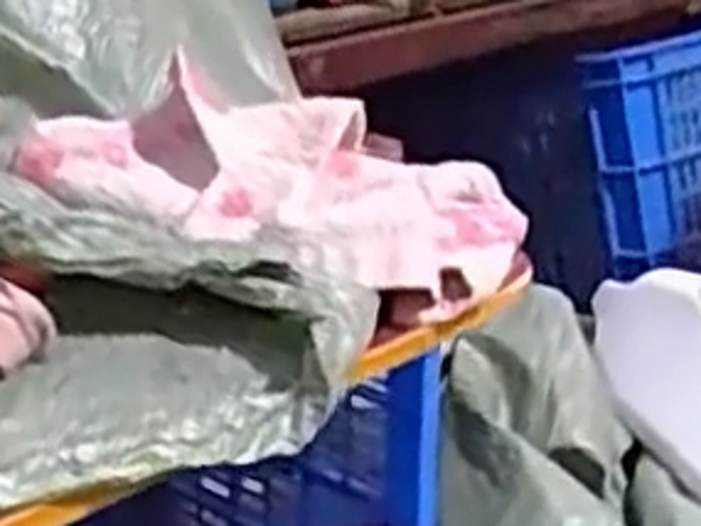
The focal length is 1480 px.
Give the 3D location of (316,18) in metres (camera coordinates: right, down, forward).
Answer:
(-0.028, -0.199, 1.202)

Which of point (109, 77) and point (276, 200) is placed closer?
point (276, 200)

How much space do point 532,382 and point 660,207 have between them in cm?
53.3

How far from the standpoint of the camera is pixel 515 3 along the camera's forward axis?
1308mm

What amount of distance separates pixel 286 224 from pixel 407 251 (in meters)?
0.062

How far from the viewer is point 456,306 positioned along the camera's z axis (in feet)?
2.427

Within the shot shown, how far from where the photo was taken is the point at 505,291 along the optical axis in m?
0.786

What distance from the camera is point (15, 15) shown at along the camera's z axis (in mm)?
854

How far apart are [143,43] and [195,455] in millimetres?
335

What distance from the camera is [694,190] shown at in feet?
4.950

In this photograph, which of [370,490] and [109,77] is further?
[370,490]

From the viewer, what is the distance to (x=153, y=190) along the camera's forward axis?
77.3 cm

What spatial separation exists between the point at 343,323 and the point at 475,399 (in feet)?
1.205

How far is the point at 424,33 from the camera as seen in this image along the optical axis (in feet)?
4.093

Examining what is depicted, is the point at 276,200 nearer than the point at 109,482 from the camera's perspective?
No

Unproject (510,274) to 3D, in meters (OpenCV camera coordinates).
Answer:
(0.086, 0.006, 0.795)

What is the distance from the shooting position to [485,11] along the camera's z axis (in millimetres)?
1284

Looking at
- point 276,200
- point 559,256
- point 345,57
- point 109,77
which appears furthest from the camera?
point 559,256

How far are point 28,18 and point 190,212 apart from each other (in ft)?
0.608

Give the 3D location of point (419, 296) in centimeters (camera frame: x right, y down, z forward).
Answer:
(3.4, 1.6, 72.0)

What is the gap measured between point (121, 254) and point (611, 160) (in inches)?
34.36

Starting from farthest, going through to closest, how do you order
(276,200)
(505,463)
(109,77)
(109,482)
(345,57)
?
(345,57) > (505,463) > (109,77) > (276,200) > (109,482)

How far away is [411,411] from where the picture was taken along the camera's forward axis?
94.9 centimetres
